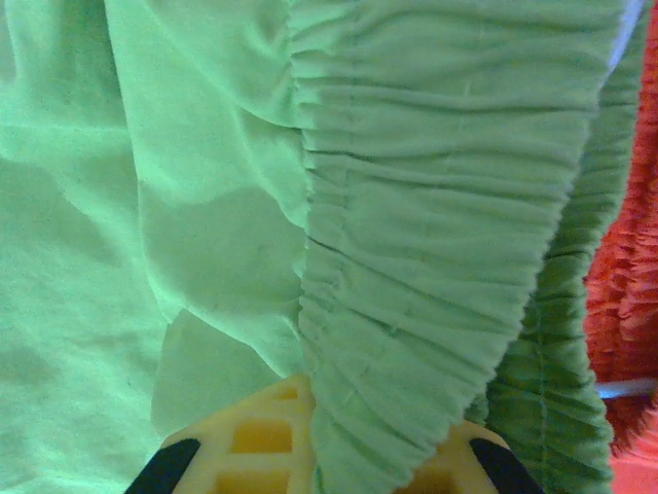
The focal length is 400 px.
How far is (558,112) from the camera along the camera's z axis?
0.052m

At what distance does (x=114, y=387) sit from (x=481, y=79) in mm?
165

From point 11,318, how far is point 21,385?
2.9cm

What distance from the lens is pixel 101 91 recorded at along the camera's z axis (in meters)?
0.118

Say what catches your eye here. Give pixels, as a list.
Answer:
- green waistband (431, 206)

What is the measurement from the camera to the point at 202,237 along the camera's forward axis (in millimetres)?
109

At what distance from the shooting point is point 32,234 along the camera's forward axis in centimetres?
13.3

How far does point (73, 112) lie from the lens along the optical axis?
4.70 inches

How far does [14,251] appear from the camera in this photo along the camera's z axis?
0.436 ft

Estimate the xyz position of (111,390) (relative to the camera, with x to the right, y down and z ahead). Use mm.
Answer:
(-86, 57, 155)

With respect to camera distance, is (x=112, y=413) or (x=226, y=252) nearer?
(x=226, y=252)

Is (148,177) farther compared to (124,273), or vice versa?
(124,273)

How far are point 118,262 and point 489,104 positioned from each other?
5.12 inches

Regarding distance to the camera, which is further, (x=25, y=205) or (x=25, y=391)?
(x=25, y=391)

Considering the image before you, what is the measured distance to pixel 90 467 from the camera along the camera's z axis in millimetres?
164

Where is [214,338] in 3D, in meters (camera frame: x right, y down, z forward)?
(-0.035, 0.027, 0.117)

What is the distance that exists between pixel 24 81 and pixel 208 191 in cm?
6.3

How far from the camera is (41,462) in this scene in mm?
161
